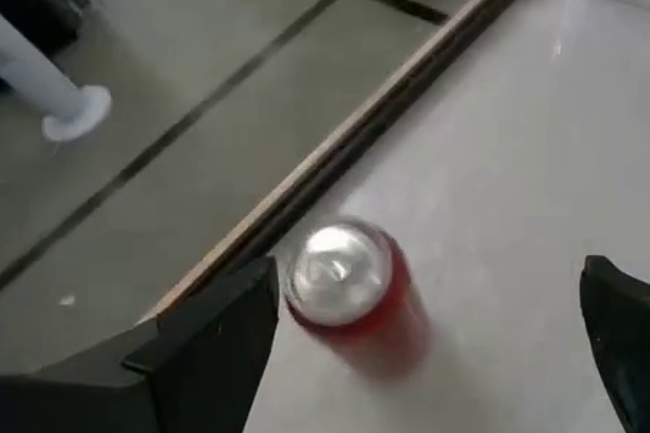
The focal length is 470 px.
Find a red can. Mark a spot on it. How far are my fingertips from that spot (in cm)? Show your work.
Where the fingertips would meet: at (432, 283), depth ≈ 11.0 cm
Red can: at (355, 306), depth ≈ 21.6 cm
Ahead = object depth − fingertip depth = 21.6 − 11.0 = 10.6 cm
Right of the fingertips ≈ -2.6 cm
Down from the fingertips ≈ 2.9 cm
Total distance = √(ahead² + right² + down²) = √(10.6² + (-2.6)² + 2.9²) = 11.3 cm
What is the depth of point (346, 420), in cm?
30.7
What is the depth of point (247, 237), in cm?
38.4
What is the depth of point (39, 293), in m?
1.566
